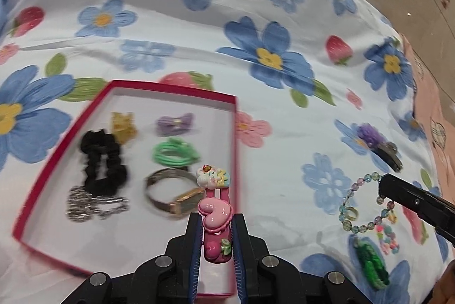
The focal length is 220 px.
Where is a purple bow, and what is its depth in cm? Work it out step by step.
Position in the image: (174, 123)
Edges: (156, 127), (193, 122)
Apparent size = √((193 - 156)² + (127 - 122)²) = 37 px
Real size ≈ 5.1 cm
Distance = focal length · real size / apparent size = 220 · 5.1 / 37 = 30.3 cm
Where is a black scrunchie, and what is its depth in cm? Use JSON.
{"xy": [102, 158], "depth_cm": 22.6}
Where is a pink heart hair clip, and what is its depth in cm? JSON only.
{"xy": [214, 216], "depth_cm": 11.7}
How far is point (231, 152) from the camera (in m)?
0.29
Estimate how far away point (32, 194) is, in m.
0.16
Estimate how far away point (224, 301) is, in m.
0.16
